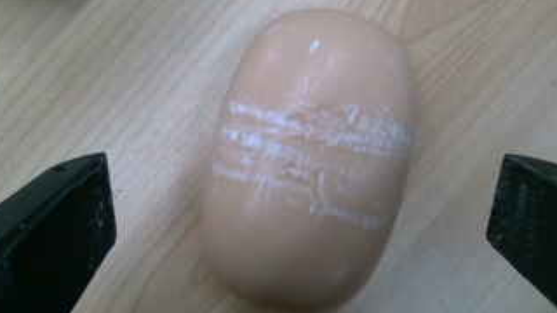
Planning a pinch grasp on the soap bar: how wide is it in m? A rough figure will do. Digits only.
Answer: 0.06
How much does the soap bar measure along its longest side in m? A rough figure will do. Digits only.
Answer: 0.09
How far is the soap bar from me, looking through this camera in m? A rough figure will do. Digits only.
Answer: 0.10
